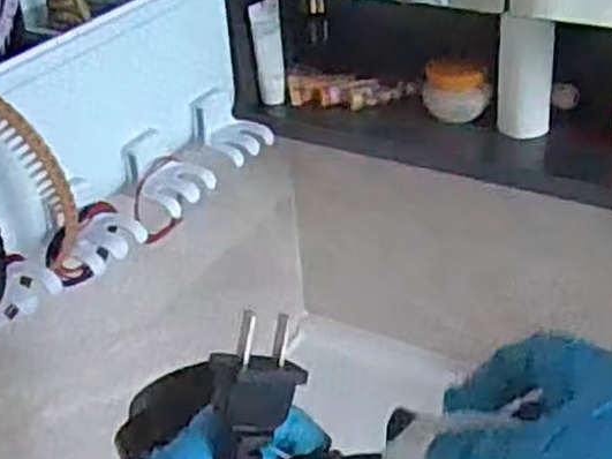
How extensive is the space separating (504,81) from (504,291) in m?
0.275

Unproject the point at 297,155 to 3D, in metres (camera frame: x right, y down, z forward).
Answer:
(-0.008, -0.078, 0.933)

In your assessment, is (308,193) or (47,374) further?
(308,193)

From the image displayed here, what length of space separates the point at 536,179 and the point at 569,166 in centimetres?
3.0

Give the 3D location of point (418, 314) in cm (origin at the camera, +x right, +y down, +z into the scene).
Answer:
(12.2, 9.1, 94.6)

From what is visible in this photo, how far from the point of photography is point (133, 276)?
0.762m

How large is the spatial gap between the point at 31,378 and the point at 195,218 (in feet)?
0.696

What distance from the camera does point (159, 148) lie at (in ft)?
2.040

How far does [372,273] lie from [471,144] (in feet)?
0.891

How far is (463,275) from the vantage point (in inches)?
35.53

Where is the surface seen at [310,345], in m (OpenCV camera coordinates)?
(0.005, 0.132, 1.005)

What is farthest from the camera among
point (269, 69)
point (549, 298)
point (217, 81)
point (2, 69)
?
point (549, 298)

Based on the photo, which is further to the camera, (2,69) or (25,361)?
(25,361)

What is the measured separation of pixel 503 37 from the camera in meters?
0.654

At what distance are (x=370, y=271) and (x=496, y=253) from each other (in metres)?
0.149

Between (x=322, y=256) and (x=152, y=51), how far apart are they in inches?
16.67

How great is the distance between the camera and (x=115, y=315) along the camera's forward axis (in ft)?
2.465

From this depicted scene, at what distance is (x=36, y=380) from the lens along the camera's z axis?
0.688 meters

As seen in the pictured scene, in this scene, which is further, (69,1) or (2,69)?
(69,1)

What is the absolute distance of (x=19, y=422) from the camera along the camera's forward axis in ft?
2.221

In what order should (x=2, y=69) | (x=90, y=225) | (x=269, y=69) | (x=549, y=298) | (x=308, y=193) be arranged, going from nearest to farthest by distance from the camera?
(x=2, y=69)
(x=90, y=225)
(x=269, y=69)
(x=549, y=298)
(x=308, y=193)

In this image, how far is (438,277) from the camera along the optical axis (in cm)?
92.2

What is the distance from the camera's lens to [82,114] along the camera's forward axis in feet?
1.802
